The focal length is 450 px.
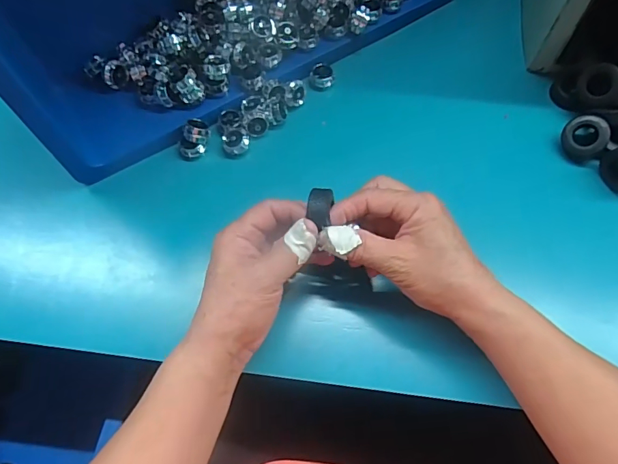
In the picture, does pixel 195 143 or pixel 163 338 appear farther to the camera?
pixel 195 143

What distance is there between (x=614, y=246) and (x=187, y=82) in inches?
16.03

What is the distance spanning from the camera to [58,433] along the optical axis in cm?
55.2

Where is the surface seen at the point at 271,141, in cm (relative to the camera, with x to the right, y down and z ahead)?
(-3.6, -8.9, 43.7)

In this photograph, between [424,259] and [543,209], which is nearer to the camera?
[424,259]

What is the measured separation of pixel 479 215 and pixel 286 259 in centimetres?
20.8

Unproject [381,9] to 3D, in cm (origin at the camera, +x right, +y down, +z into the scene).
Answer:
(7.8, -23.8, 47.9)

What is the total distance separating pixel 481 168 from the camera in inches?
16.95

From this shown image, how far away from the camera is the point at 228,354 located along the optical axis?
0.970 ft

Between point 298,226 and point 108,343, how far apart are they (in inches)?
6.96

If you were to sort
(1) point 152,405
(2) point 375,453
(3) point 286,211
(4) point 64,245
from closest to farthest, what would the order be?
(1) point 152,405 < (3) point 286,211 < (4) point 64,245 < (2) point 375,453

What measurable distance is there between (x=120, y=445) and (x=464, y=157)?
0.375m

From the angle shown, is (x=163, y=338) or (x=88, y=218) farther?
(x=88, y=218)

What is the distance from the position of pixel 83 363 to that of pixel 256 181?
357 millimetres

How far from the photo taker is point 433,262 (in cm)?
29.4

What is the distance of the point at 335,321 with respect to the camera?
1.182 ft

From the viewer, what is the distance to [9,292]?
14.14 inches

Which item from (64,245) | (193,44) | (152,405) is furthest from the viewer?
(193,44)

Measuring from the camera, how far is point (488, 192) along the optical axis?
42.1 cm

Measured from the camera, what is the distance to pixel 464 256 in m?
0.294

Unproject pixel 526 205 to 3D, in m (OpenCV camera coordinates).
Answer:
(0.198, -0.025, 0.407)

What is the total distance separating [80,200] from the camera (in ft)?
1.324

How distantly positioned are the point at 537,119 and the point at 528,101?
26mm
